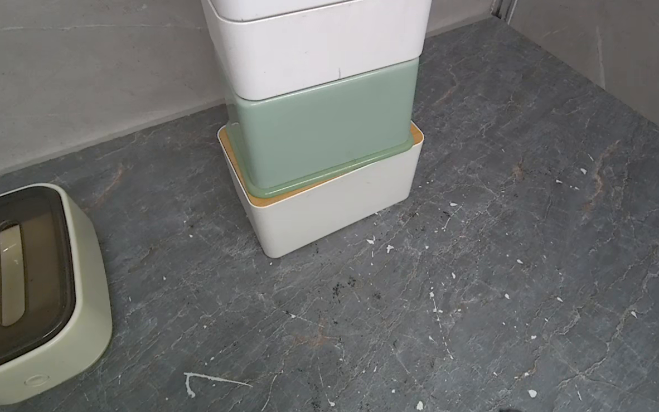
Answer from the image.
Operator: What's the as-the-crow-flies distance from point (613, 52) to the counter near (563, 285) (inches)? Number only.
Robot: 19.3
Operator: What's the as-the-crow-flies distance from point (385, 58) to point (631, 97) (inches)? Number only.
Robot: 23.7
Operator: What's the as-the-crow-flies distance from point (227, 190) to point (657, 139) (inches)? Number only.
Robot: 25.5
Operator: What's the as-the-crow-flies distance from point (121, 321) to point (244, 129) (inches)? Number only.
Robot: 9.6
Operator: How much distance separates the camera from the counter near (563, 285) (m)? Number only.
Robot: 0.416
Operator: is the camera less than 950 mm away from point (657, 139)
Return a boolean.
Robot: true
